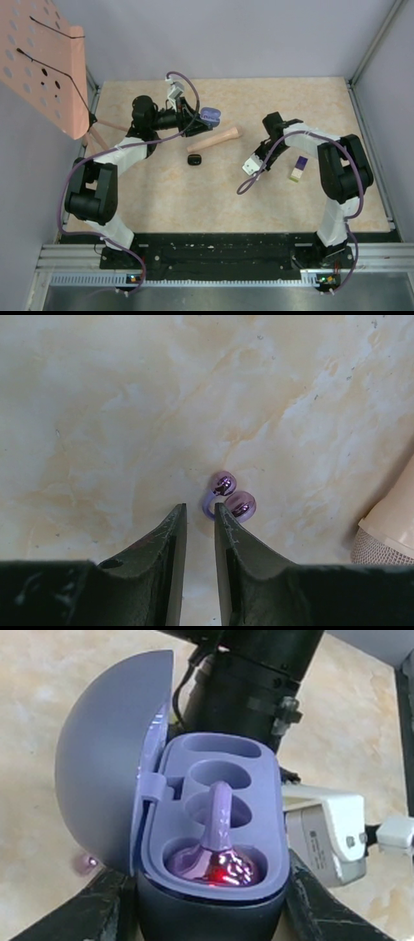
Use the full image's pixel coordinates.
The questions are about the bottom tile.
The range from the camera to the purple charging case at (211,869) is 4 inches.
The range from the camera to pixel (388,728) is 27 inches.
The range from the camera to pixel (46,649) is 21 inches.
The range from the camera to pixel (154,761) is 5 inches.
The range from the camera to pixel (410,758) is 27 inches.
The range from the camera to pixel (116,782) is 5 inches.
